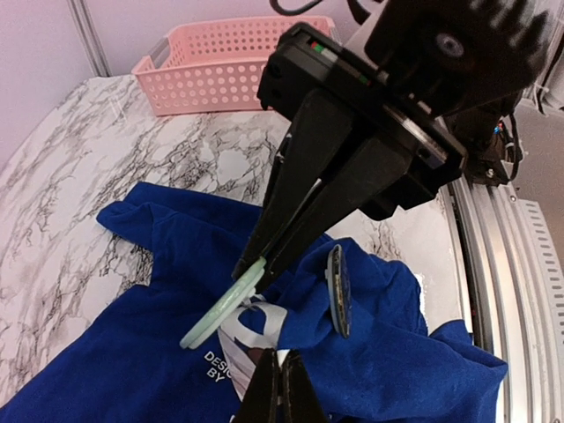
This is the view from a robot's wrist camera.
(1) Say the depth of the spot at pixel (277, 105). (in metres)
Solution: ~0.149 metres
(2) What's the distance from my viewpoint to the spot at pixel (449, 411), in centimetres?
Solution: ~12.0 centimetres
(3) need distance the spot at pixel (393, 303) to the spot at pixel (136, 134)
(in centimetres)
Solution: ~39.9 centimetres
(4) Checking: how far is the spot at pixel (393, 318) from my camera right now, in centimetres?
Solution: ~19.3 centimetres
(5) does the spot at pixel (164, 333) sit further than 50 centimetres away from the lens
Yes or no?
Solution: no
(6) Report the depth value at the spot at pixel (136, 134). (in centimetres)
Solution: ~40.2 centimetres
